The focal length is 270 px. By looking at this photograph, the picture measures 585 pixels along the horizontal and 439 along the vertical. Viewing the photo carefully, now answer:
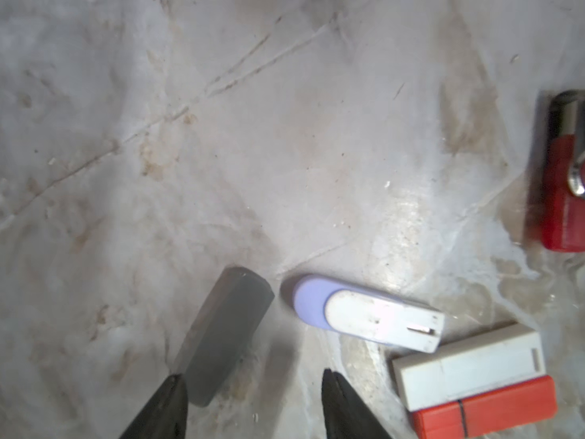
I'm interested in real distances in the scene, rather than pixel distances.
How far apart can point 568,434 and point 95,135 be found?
0.227m

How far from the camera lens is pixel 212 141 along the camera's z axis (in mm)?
101

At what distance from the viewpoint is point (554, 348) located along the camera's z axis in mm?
125

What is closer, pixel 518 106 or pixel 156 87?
pixel 156 87

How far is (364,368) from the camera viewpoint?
0.113 meters

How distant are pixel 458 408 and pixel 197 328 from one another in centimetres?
10.6

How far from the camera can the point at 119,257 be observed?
96 mm

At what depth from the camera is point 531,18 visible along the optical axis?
118 mm

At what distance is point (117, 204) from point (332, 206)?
0.274 feet

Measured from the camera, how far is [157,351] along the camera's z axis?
0.327 ft

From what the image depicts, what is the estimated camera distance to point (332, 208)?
0.109 meters

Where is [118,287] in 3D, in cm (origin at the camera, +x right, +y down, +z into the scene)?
(-6.9, 2.5, 9.7)

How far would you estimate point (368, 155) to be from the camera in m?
0.110

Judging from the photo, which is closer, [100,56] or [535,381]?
[100,56]

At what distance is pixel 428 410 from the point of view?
0.109 meters

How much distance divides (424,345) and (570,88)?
10.9 cm

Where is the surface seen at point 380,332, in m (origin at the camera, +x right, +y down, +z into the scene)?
(0.033, 0.040, 0.105)

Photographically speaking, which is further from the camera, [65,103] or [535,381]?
[535,381]

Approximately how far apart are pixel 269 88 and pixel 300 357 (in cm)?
10.0

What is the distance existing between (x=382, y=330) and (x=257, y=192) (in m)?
0.068

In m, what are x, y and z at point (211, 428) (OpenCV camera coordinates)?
(-0.033, 0.081, 0.104)
